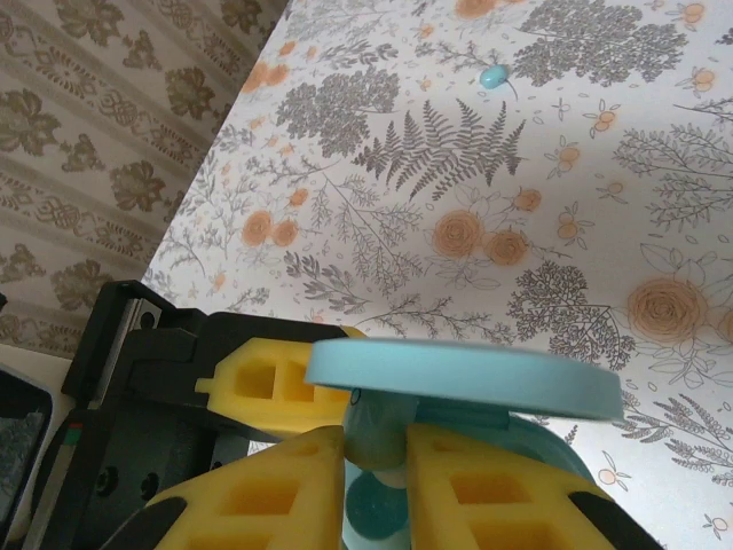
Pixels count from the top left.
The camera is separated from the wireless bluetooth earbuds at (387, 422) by 3 in.
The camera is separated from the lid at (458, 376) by 3 in.
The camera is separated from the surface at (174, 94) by 23 in.
